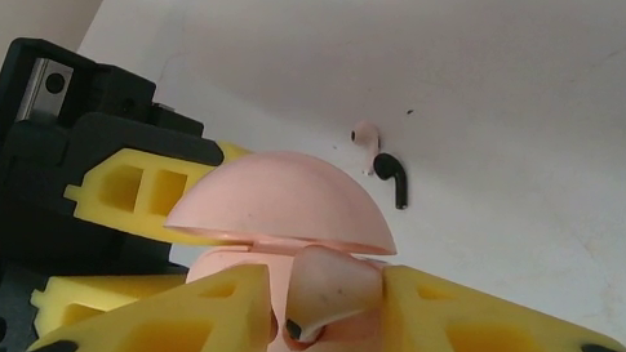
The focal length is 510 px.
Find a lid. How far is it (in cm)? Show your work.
Position in the image: (271, 197)
Edge pixels: (192, 189), (377, 208)
Apparent span = sqrt((377 - 192)^2 + (208 - 189)^2) = 186 px
True span: about 3.9 cm
Distance from the camera = focal length * true span / apparent span = 510 * 3.9 / 186 = 10.7 cm
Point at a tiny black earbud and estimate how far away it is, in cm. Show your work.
Position in the image: (389, 166)
Edge pixels: (379, 153), (407, 199)
Apparent span = sqrt((407 - 379)^2 + (199 - 153)^2) = 54 px
True span: about 3.0 cm
Distance from the camera = focal length * true span / apparent span = 510 * 3.0 / 54 = 28.3 cm
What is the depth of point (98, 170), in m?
0.132
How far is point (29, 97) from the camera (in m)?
0.153
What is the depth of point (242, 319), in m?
0.070
